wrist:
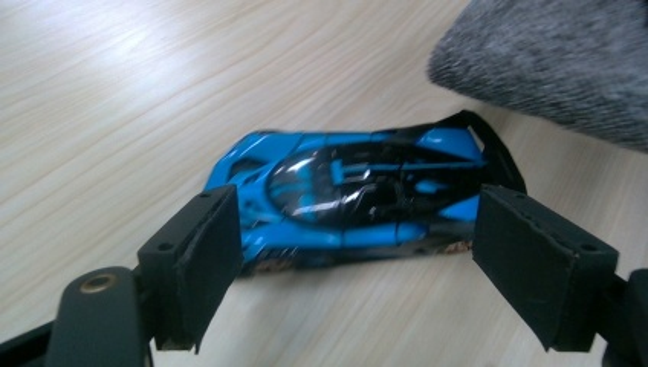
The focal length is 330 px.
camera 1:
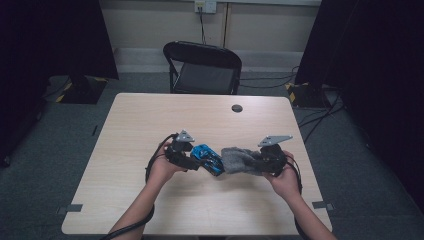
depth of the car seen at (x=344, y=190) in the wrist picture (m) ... 0.148
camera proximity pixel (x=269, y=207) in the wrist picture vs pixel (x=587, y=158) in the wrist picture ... pixel (x=269, y=207) in the wrist picture
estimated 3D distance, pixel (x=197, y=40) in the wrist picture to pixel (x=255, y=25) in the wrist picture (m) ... 0.043
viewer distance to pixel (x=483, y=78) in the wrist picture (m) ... 0.142
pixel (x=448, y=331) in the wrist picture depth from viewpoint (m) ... 0.152
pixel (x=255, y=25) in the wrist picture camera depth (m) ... 0.241
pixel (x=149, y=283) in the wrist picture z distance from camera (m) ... 0.068
